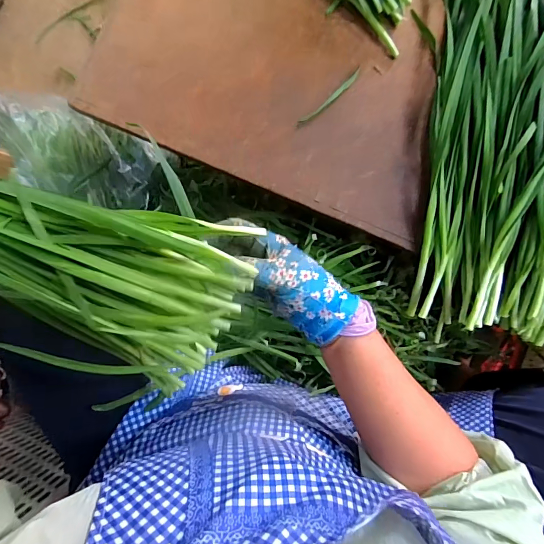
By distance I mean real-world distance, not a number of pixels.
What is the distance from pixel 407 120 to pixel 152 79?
0.306 meters

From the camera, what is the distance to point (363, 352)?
12.49 inches

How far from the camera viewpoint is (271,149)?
451mm

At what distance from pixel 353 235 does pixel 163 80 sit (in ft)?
0.971

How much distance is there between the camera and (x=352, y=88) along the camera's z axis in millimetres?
452

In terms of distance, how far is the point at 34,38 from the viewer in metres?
0.847

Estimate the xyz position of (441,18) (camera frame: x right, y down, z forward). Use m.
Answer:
(0.204, -0.302, 0.457)

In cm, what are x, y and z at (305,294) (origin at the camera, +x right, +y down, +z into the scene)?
(2.8, 1.9, 30.8)

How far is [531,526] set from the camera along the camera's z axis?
0.267 metres

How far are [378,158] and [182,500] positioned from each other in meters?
0.395

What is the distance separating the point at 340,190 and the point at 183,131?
19.6cm

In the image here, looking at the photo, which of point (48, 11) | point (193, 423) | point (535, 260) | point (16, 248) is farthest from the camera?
point (48, 11)

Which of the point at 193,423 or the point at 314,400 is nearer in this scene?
the point at 193,423

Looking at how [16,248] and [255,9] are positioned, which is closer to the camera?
[16,248]

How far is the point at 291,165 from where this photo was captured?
0.448 m

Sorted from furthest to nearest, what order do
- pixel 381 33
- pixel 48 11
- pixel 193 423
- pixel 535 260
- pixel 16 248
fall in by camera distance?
pixel 48 11, pixel 381 33, pixel 535 260, pixel 193 423, pixel 16 248

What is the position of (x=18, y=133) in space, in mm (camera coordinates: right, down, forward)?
(-405, -221, 619)

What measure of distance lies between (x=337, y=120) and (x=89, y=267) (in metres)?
0.331

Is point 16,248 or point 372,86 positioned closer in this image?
point 16,248

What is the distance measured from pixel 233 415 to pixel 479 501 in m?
0.206

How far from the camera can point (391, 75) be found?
45.6 centimetres

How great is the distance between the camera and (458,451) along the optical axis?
29.4 centimetres

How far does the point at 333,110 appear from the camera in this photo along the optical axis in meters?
0.450
